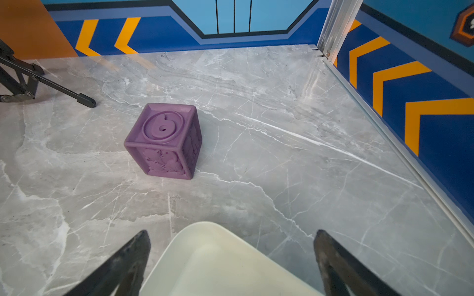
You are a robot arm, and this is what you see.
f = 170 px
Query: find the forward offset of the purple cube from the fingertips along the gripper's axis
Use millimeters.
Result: About 76 mm.
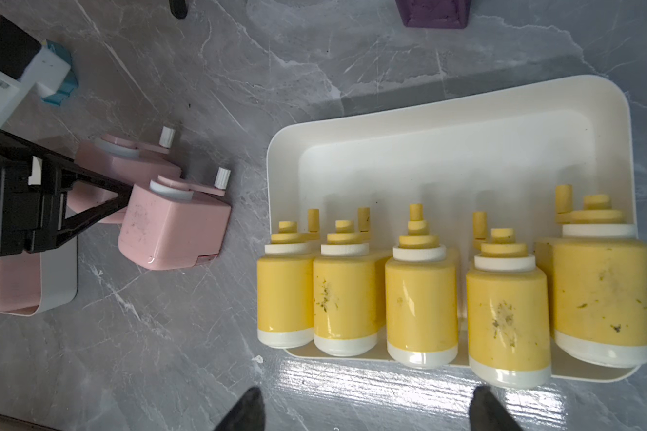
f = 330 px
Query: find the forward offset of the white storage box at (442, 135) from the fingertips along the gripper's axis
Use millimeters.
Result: About 219 mm.
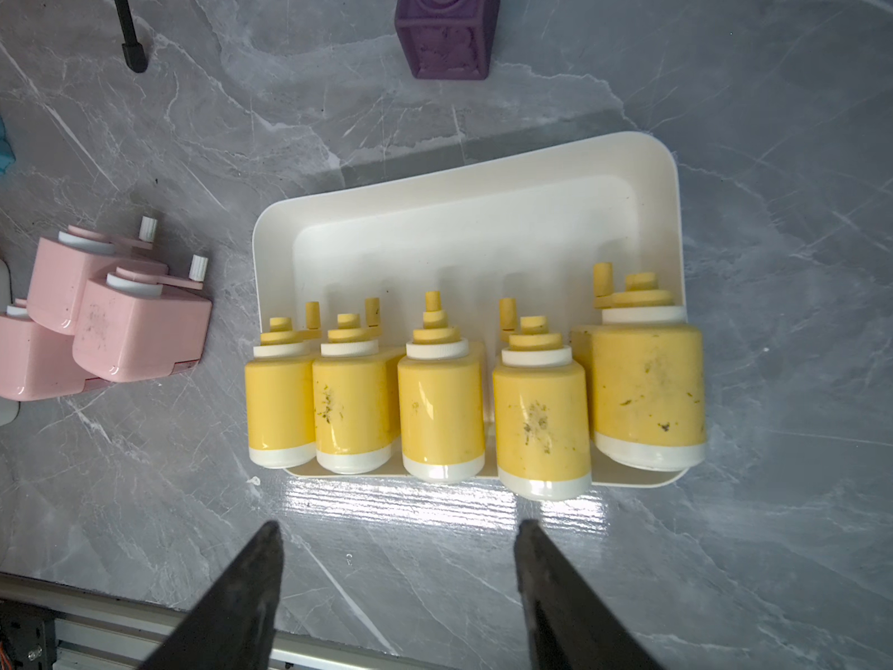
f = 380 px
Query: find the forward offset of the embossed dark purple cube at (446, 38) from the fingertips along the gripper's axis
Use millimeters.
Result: About 224 mm.
